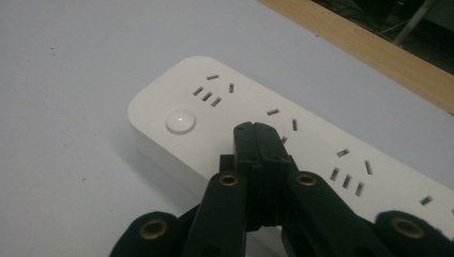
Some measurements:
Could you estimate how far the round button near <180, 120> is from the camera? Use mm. 117 mm
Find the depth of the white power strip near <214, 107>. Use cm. 12.5 cm
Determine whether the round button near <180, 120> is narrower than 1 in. Yep
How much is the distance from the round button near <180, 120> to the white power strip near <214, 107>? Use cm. 2.0 cm
